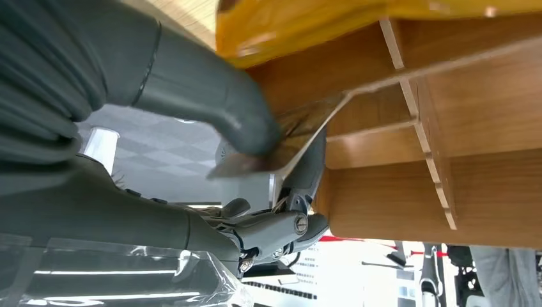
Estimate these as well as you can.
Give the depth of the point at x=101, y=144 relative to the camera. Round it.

Around 9 feet.

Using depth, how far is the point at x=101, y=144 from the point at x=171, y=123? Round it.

Around 3 feet.

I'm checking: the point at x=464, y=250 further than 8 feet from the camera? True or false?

False.

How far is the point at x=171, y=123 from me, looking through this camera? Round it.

Around 8 feet.

